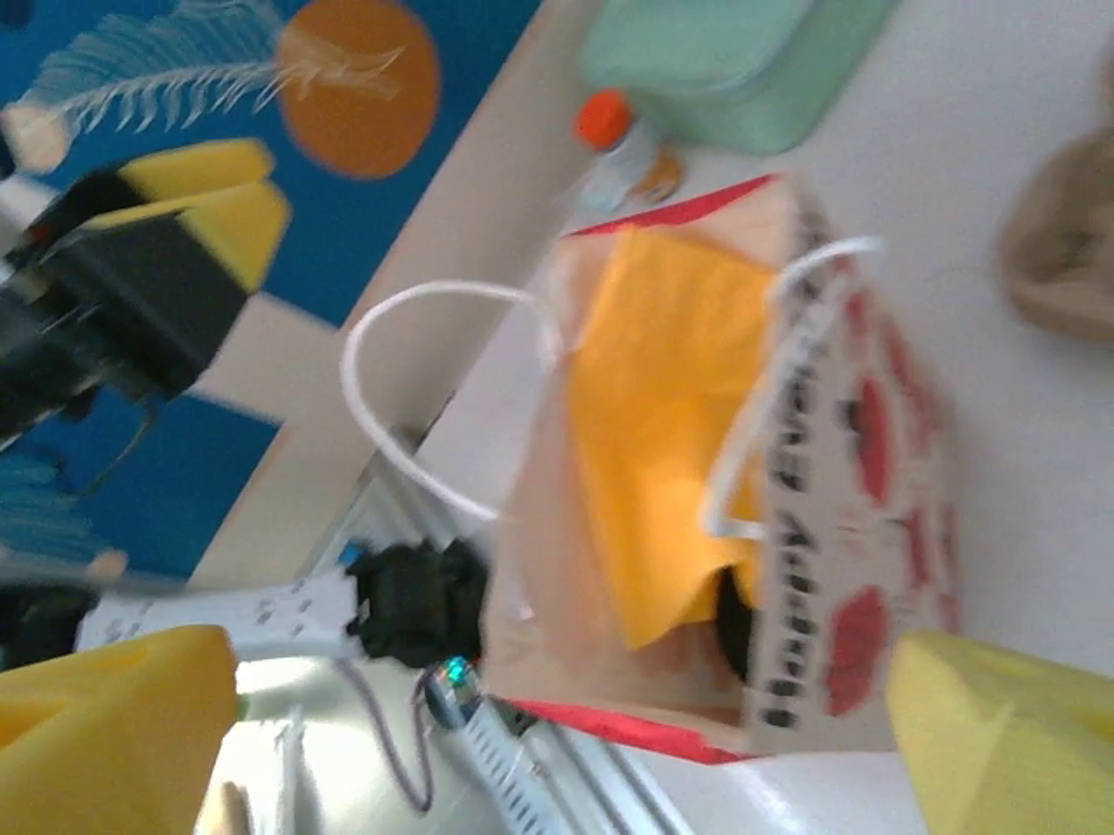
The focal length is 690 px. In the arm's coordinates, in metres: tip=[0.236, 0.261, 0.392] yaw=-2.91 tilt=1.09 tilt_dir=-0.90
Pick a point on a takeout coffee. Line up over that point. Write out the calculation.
Takeout coffee: pixel (738, 630)
Where the gripper would land: (1018, 736)
Offset right in the image ≈ -0.096 m
Offset up in the image ≈ 0.048 m
Image right, in the arm's axes = (cos(yaw), sin(yaw)) = (cos(-2.91), sin(-2.91)) = (-0.973, -0.230)
Image up, in the arm's axes = (-sin(yaw), cos(yaw)) = (0.230, -0.973)
Move = offset right × image right + offset up × image up = -0.096 × (-0.973, -0.230) + 0.048 × (0.230, -0.973) = (0.104, -0.025) m
Goal = tip + move = (0.236, 0.261) + (0.104, -0.025) = (0.340, 0.236) m
Length of the move = √(0.104² + (-0.025)²) = 0.107 m
Lined up already (within 0.02 m)? 0.107 ≥ 0.02, so no
